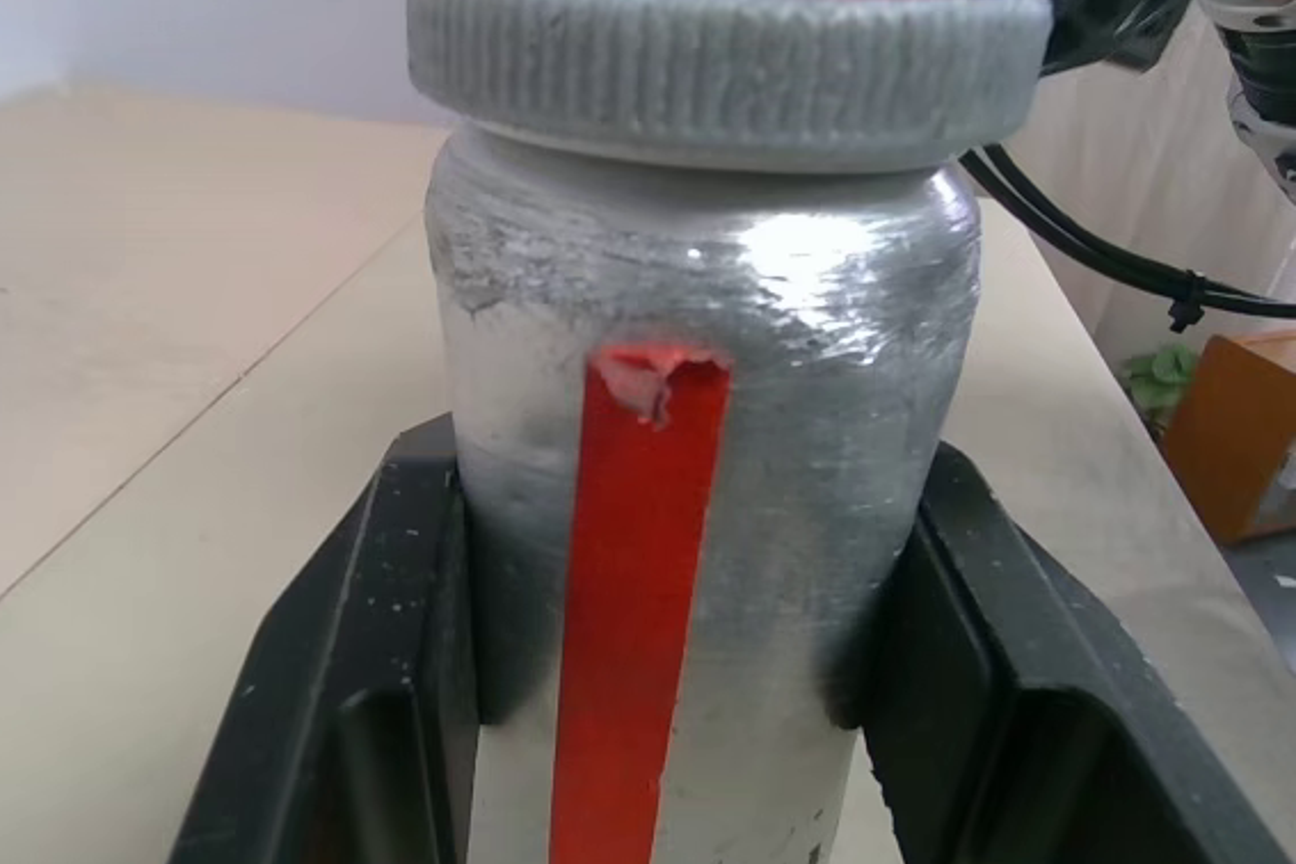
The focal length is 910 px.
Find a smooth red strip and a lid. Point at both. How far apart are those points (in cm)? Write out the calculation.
Smooth red strip: at (629, 675), depth ≈ 6.8 cm
Lid: at (723, 46), depth ≈ 5.3 cm
Offset across the image ≈ 4.2 cm
Depth offset = 6.8 - 5.3 = 1.5 cm
Total distance = sqrt(offset across the image^2 + depth offset^2) = sqrt(4.2^2 + 1.5^2) = 4.5 cm
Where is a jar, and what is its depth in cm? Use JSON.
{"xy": [705, 380], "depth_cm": 5.8}
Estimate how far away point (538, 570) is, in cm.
6.9
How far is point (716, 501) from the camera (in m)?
0.061
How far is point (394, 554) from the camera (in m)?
0.067
